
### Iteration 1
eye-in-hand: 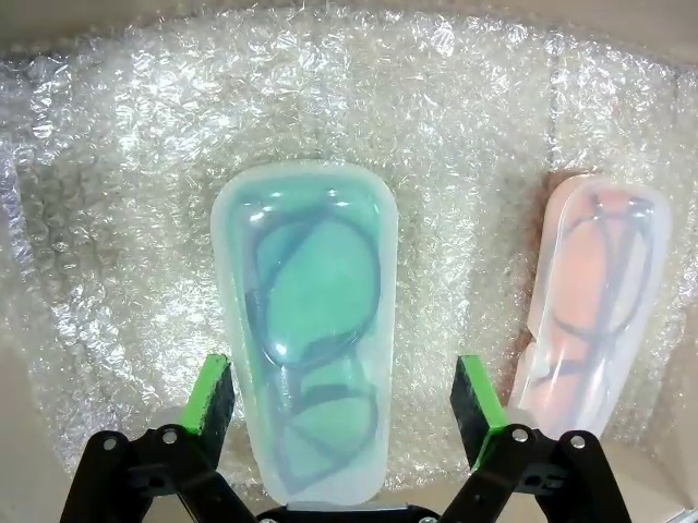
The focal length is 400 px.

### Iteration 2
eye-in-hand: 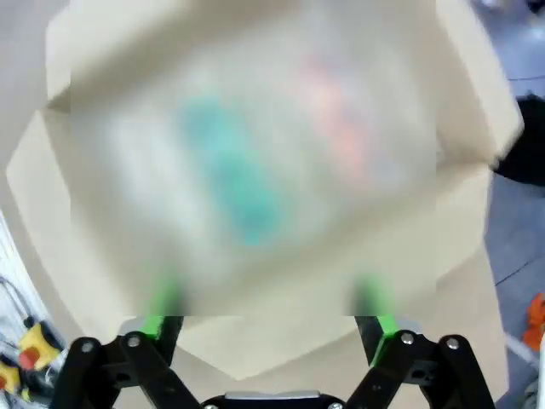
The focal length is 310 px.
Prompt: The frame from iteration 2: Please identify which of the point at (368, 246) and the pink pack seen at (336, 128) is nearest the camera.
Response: The point at (368, 246)

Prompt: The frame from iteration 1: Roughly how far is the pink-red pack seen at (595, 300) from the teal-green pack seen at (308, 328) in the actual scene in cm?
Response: 12.0 cm

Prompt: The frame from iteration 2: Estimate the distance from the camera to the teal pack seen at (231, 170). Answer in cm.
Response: 32.4 cm

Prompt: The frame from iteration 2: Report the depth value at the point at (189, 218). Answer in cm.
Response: 32.8 cm

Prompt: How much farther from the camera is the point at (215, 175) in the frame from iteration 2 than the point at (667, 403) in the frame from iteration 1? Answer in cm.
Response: 14.0 cm

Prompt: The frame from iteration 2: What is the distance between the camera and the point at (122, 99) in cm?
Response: 30.5 cm

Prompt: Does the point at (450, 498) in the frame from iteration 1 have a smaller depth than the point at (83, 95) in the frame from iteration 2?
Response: Yes

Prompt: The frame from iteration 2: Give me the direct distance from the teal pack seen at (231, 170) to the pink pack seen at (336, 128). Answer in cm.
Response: 12.2 cm

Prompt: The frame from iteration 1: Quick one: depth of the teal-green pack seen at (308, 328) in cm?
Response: 14.5 cm

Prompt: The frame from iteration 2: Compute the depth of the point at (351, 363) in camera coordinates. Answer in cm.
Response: 36.0 cm

